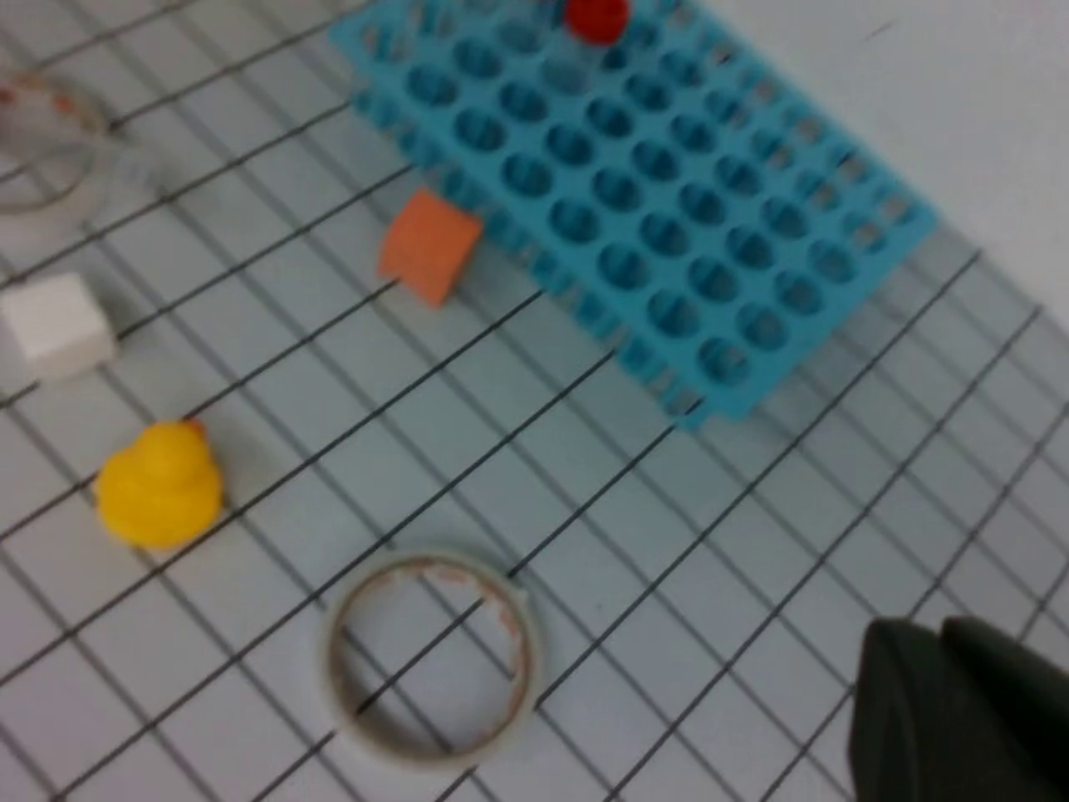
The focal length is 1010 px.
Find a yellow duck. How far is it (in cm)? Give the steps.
Location: (157, 485)
Endpoints: (97, 511), (215, 465)
Size in pixels = √((215 − 97)² + (511 − 465)²) = 127 px
Physical size ≈ 5.1 cm
Distance from the camera = focal length × physical size / size in pixels = 1010 × 5.1 / 127 = 40.6 cm
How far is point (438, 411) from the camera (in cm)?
51.1
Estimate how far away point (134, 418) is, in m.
0.47
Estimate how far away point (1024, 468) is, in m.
0.62
